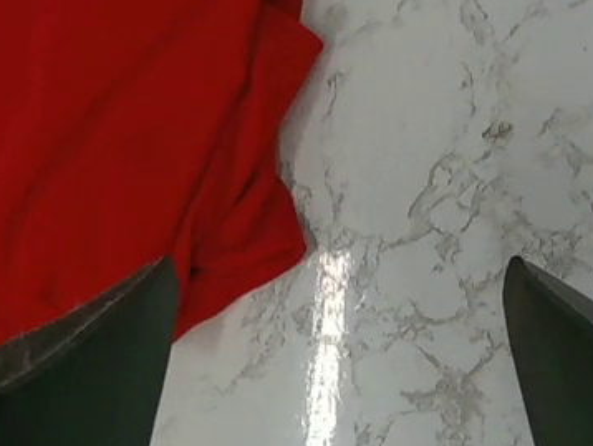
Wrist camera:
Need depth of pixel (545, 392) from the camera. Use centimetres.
11.6 centimetres.

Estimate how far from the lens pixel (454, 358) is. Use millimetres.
270 millimetres.

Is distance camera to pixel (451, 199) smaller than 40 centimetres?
Yes.

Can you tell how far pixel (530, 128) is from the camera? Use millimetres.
265 millimetres.

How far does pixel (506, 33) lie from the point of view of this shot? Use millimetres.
272 millimetres.

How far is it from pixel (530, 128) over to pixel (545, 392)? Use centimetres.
17.4 centimetres.

